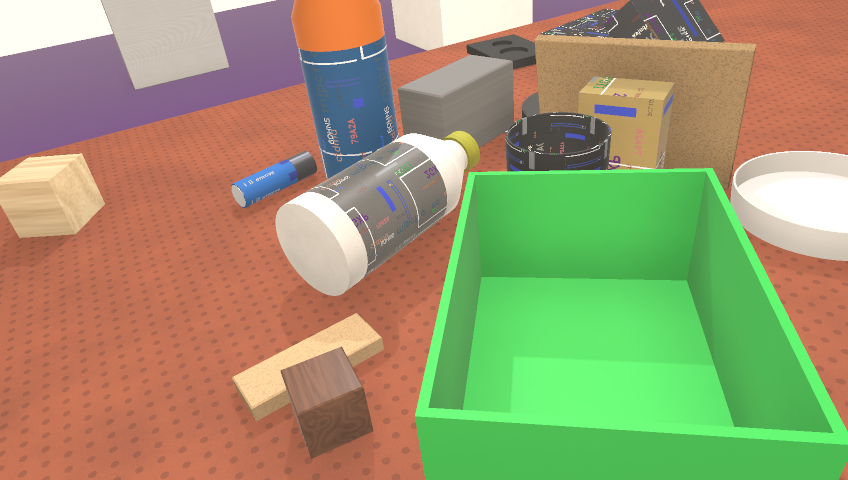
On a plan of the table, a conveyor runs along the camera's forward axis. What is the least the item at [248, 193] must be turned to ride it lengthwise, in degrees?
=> approximately 48 deg
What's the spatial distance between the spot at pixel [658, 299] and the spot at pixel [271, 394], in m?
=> approximately 0.210 m
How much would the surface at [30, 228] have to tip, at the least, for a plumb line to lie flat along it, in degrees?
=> approximately 0 deg
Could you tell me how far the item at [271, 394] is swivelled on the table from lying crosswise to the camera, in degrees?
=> approximately 36 deg
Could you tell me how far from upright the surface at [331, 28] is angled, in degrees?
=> approximately 0 deg
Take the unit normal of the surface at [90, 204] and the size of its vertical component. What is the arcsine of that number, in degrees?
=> approximately 0 deg
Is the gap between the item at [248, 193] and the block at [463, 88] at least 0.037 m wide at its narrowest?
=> yep
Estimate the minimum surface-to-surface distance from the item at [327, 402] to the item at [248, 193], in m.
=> approximately 0.219 m
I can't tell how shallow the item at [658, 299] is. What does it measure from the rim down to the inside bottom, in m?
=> approximately 0.069 m
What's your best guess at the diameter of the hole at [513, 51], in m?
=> approximately 0.034 m
